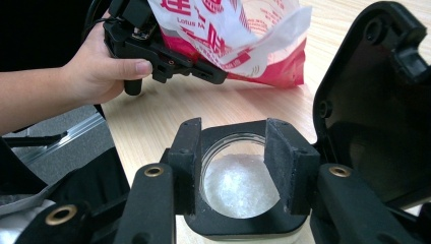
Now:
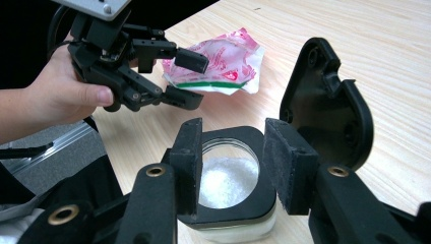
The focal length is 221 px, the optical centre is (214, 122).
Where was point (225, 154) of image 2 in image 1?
[243, 151]
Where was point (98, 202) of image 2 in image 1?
[107, 197]
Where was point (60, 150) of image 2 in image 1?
[74, 139]
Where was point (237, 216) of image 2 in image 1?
[260, 228]
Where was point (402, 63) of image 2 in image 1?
out of view
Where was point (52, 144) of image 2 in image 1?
[66, 133]
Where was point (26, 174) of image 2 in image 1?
[43, 162]
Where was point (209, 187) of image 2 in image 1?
[227, 189]
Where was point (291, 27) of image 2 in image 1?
[316, 10]
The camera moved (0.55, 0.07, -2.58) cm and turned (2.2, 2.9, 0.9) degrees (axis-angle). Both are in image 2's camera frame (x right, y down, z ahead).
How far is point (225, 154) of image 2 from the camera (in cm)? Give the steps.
Same point in image 1: (243, 151)
Lens distortion: small
Corrected for the turn = (243, 151) rotated by (-2.2, -2.9, -0.9) degrees = (232, 159)
Disparity in x = 232 - 225 = 7 px, too small to triangulate
Depth ~ 18.4 cm
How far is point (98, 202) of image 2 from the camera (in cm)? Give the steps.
Same point in image 1: (107, 197)
Lens distortion: small
Corrected for the turn = (107, 197) rotated by (-2.2, -2.9, -0.9) degrees = (92, 211)
Disparity in y = 211 - 202 = 9 px, too small to triangulate
Depth ~ 34.2 cm
